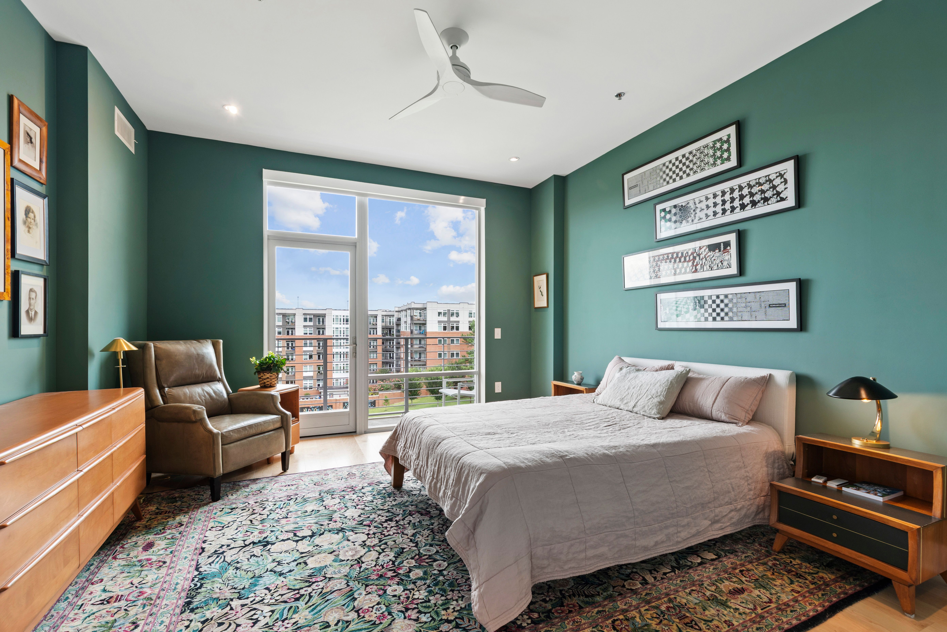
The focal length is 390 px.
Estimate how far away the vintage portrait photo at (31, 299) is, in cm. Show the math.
Edge pixels: (29, 272), (29, 337)
Real size ~ 36.1 cm
Apparent size = 337 - 272 = 65 px
Depth = focal length * real size / apparent size = 390 * 36.1 / 65 = 216.6 cm
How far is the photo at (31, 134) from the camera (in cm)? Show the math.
Edge pixels: (11, 94), (45, 184)
Real size ~ 57.8 cm
Apparent size = sqrt((45 - 11)**2 + (184 - 94)**2) = 96 px
Depth = focal length * real size / apparent size = 390 * 57.8 / 96 = 234.8 cm
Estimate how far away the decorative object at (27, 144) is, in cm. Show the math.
Edge pixels: (10, 95), (45, 184)
Real size ~ 57.7 cm
Apparent size = sqrt((45 - 10)**2 + (184 - 95)**2) = 96 px
Depth = focal length * real size / apparent size = 390 * 57.7 / 96 = 234.4 cm
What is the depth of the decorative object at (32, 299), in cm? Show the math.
Edge pixels: (29, 272), (29, 337)
Real size ~ 35.9 cm
Apparent size = 337 - 272 = 65 px
Depth = focal length * real size / apparent size = 390 * 35.9 / 65 = 215.4 cm
